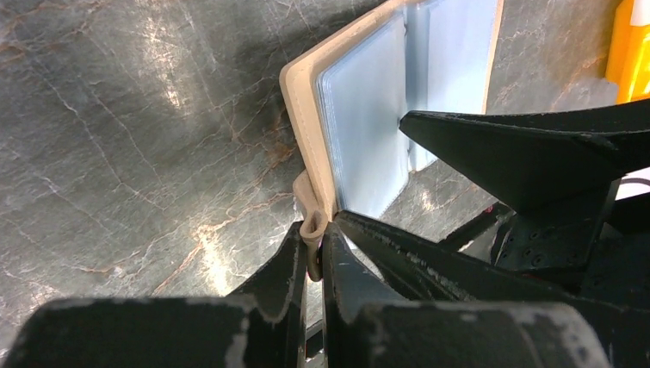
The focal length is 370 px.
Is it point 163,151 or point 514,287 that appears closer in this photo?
point 514,287

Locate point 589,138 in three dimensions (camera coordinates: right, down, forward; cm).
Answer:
(9.8, -1.7, 13.8)

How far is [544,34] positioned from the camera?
0.889 feet

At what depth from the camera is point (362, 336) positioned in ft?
0.11

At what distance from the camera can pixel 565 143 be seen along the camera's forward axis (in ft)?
0.47

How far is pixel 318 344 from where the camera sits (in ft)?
0.31

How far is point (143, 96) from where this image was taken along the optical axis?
0.12 metres

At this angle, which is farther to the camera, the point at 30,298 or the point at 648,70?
the point at 648,70

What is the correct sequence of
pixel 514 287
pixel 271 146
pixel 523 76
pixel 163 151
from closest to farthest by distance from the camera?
1. pixel 514 287
2. pixel 163 151
3. pixel 271 146
4. pixel 523 76

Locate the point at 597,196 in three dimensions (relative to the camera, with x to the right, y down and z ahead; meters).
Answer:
(0.111, 0.005, 0.152)

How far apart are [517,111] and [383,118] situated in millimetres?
179

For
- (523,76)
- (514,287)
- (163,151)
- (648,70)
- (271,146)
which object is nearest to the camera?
(514,287)

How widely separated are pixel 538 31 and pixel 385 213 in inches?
6.71

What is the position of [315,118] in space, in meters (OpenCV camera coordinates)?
(-0.004, -0.024, 0.139)

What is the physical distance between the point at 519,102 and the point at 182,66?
0.878ft

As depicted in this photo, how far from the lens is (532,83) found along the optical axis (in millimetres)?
295

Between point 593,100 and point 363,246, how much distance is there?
1.336 feet

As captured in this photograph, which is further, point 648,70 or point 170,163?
point 648,70

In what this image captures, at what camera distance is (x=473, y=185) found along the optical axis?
0.31 metres

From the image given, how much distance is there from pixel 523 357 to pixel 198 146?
0.13 meters

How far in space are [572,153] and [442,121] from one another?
5.3cm

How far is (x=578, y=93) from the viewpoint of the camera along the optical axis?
37.6cm

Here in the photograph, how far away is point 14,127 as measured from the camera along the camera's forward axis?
9.9 centimetres
